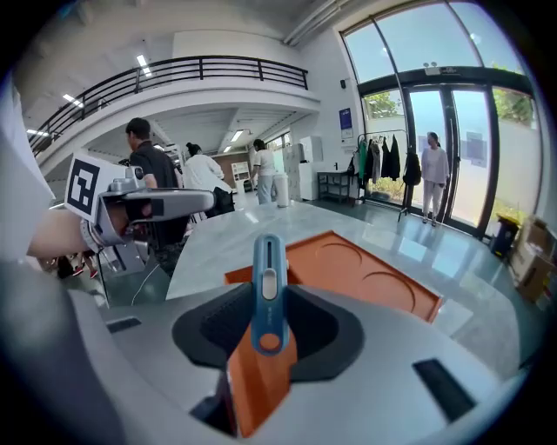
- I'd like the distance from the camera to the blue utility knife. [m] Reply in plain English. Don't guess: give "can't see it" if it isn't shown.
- I'd say 0.11 metres.
